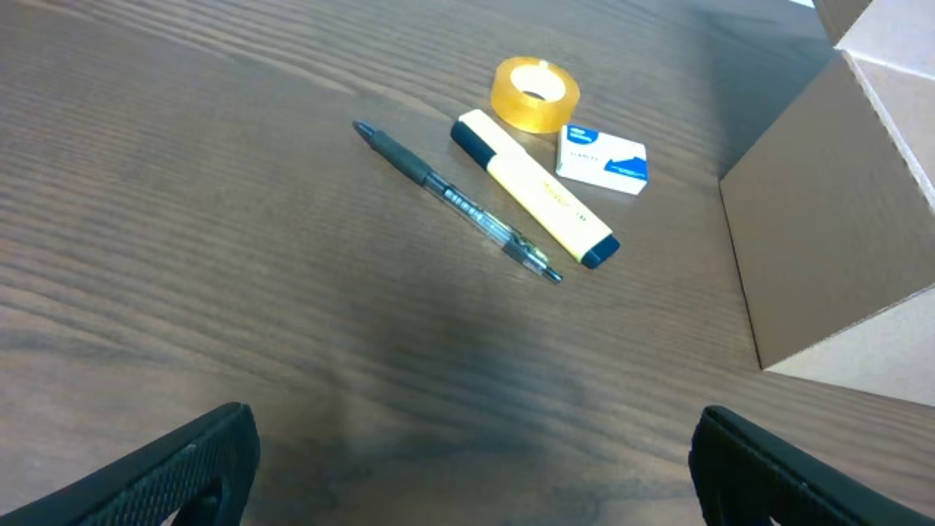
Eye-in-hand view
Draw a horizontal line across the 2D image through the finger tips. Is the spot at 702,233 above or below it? above
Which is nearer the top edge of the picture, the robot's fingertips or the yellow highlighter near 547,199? the yellow highlighter near 547,199
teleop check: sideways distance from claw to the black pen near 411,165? left 1.3 inches
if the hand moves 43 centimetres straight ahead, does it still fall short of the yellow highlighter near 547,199 nope
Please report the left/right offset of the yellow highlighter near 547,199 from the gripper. right 1.6 inches
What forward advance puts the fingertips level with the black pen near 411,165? 7.1 inches
